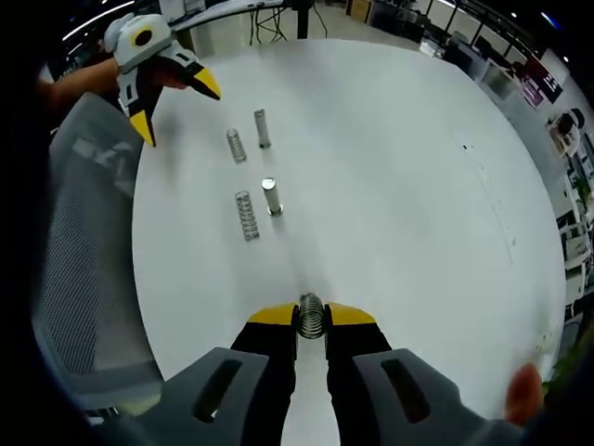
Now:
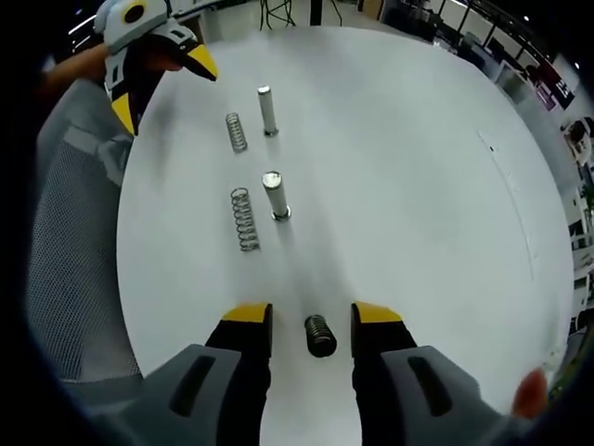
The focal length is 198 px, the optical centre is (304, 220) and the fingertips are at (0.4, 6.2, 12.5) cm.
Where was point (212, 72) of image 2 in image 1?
[216, 93]
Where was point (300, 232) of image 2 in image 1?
[291, 224]
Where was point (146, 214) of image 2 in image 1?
[160, 215]
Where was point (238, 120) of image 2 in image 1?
[237, 135]
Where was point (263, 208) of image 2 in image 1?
[261, 205]
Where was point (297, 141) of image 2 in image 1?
[289, 150]
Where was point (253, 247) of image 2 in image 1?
[254, 236]
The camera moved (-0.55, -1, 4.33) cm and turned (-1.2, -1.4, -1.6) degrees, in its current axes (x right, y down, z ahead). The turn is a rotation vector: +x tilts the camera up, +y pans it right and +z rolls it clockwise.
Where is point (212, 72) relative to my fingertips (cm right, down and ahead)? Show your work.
In image 1: (216, 93)
Lens distortion: too large to triangulate
Depth ~ 13.5 cm
Right of the camera ~ -8.9 cm
Down from the camera ~ -14.2 cm
Offset = (right, down, depth) - fingertips = (-8.9, -14.2, 13.5) - (0.4, 6.2, 12.5) = (-9.3, -20.4, 1.0) cm
Between the fingers? no
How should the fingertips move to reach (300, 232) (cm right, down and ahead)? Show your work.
In image 1: (291, 224)
Lens distortion: small
Without the rotation = (291, 224) rotated by (1.2, 1.4, 1.6) degrees = (296, 220)
Parallax in y = 220 - 232 = -12 px
Pixels from centre = 220 - 220 = 0 px
Depth = (focal length * move down - pixels from centre * move ahead) / parallax = (198 * (-1) - 0 * 4.33) / (-12) = (-198 - 0) / (-12) = -198 / (-12) = 16.5 cm
Right of the camera = (x - centre x) * depth / focal length = (300 - 304) * 16.5 / 198 = -0.3 cm
Down from the camera = (y - centre y) * depth / focal length = (232 - 220) * 16.5 / 198 = 1.0 cm
Offset = (right, down, depth) - fingertips = (-0.3, 1.0, 16.5) - (0.4, 6.2, 12.5) = (-0.7, -5.2, 4.0) cm
Between the fingers? no
